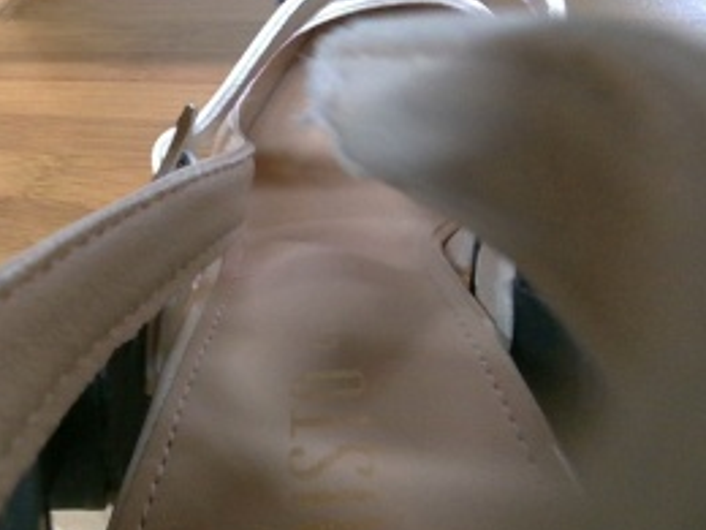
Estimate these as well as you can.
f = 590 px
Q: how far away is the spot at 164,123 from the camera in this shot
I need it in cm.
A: 19.7 cm
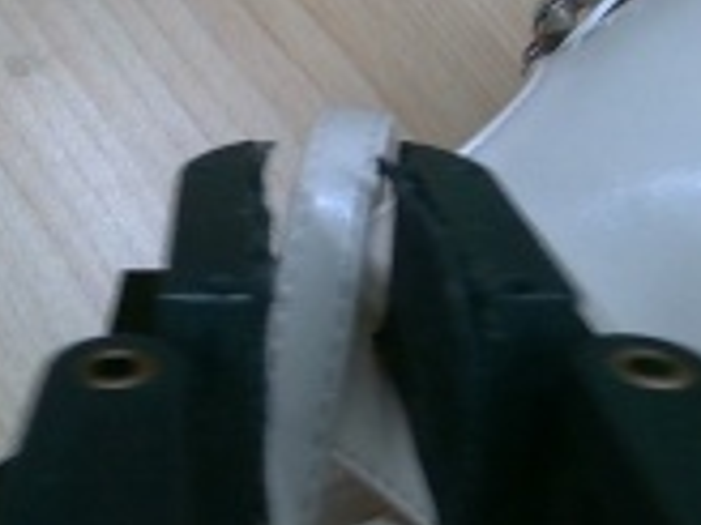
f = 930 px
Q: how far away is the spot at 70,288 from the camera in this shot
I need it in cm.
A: 16.5 cm
